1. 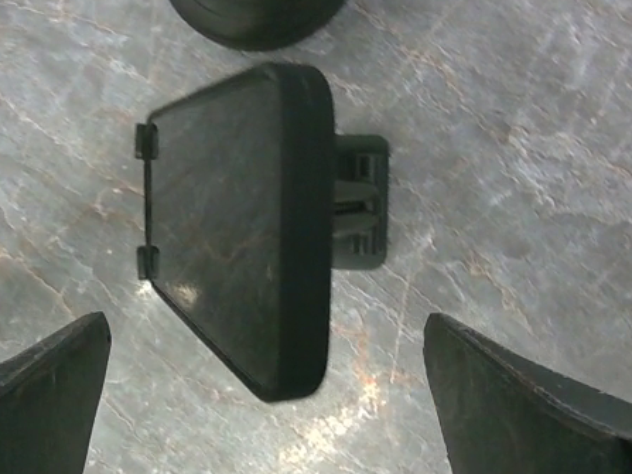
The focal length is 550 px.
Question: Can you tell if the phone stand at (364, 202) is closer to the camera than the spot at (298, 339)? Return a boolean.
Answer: False

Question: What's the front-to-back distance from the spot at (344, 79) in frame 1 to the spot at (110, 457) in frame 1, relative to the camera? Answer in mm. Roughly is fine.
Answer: The camera's distance to the spot at (110, 457) in frame 1 is greater than its distance to the spot at (344, 79) in frame 1 by 47 mm.

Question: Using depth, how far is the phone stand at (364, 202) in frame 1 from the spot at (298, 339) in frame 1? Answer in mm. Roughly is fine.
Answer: The real-world distance between the phone stand at (364, 202) in frame 1 and the spot at (298, 339) in frame 1 is approximately 151 mm.

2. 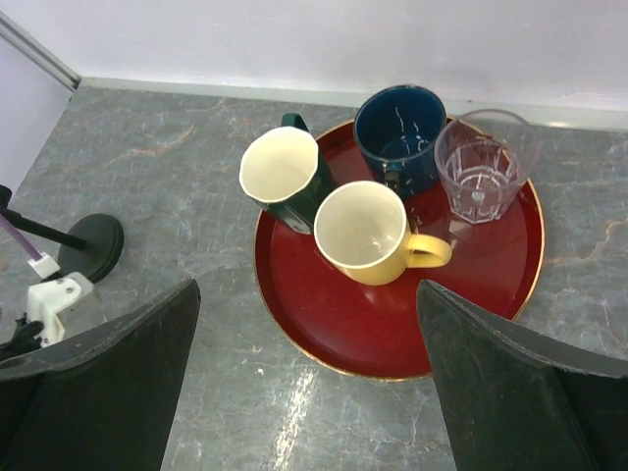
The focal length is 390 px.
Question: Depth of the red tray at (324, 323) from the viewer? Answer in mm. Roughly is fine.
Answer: In camera coordinates, the red tray at (324, 323) has a depth of 413 mm.

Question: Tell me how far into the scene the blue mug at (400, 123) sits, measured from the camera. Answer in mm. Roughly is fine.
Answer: From the viewpoint of this photo, the blue mug at (400, 123) is 419 mm away.

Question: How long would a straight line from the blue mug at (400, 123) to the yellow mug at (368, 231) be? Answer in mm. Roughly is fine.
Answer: The distance from the blue mug at (400, 123) to the yellow mug at (368, 231) is 144 mm.

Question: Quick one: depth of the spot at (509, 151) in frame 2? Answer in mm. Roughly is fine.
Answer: The spot at (509, 151) in frame 2 appears at a camera distance of 365 mm.

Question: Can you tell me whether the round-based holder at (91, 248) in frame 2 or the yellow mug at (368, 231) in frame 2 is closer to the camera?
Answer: Measured from the camera, the closer of the round-based holder at (91, 248) in frame 2 and the yellow mug at (368, 231) in frame 2 is the yellow mug.

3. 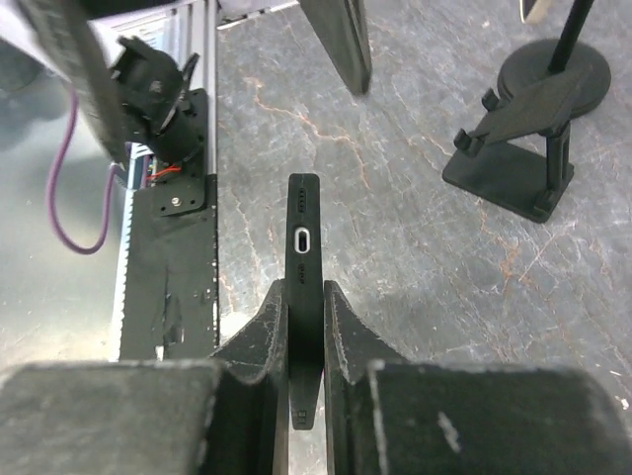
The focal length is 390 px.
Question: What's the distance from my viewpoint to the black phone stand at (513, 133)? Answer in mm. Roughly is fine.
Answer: The camera's distance to the black phone stand at (513, 133) comes out to 309 mm.

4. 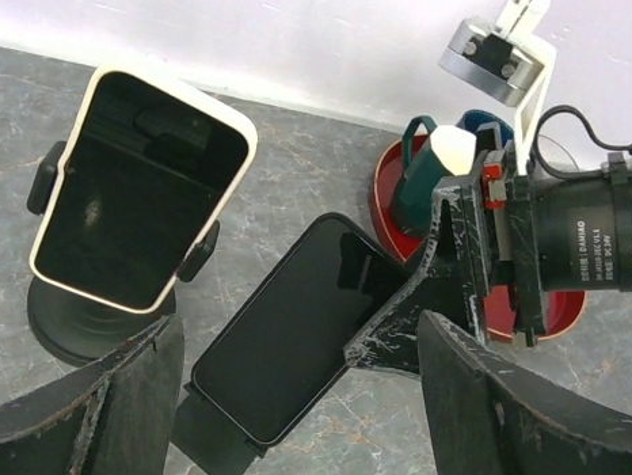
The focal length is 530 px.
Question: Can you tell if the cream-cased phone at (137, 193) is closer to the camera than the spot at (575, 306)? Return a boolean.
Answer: True

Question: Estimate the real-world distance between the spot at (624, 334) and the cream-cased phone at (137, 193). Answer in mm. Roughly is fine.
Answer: In the real scene, the spot at (624, 334) and the cream-cased phone at (137, 193) are separated by 655 mm, point to point.

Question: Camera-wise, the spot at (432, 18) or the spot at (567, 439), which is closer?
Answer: Looking at the spot at (432, 18) and the spot at (567, 439), what sits nearer the lens is the spot at (567, 439).

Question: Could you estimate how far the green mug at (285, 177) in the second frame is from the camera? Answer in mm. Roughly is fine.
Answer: The camera's distance to the green mug at (285, 177) in the second frame comes out to 367 mm.

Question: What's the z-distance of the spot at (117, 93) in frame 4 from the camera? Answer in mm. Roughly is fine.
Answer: The range from the camera to the spot at (117, 93) in frame 4 is 225 mm.

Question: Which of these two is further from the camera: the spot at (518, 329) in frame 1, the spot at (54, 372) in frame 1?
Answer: Comparing the spot at (518, 329) in frame 1 with the spot at (54, 372) in frame 1, the object at greater depth is the spot at (518, 329) in frame 1.

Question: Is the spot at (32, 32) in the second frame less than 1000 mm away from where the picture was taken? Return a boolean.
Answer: True

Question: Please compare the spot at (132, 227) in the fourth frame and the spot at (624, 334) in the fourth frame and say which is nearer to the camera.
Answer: Of the spot at (132, 227) in the fourth frame and the spot at (624, 334) in the fourth frame, the one in front from the camera's view is the spot at (132, 227) in the fourth frame.

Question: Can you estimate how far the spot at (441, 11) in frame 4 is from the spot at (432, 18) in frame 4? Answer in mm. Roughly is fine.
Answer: The segment joining the spot at (432, 18) in frame 4 and the spot at (441, 11) in frame 4 has a length of 14 mm.

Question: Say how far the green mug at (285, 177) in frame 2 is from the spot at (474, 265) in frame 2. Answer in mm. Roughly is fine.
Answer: Measured point to point, the green mug at (285, 177) in frame 2 and the spot at (474, 265) in frame 2 are 209 mm apart.

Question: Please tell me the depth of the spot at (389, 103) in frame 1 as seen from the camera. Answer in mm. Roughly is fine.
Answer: From where the picture was taken, the spot at (389, 103) in frame 1 is about 288 mm away.

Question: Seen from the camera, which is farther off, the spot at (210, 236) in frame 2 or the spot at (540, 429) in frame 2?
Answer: Between the spot at (540, 429) in frame 2 and the spot at (210, 236) in frame 2, the one that lies farther from the camera is the spot at (210, 236) in frame 2.

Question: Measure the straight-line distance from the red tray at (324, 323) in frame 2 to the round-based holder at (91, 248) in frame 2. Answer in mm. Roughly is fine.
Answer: From the red tray at (324, 323) in frame 2 to the round-based holder at (91, 248) in frame 2 it is 370 mm.

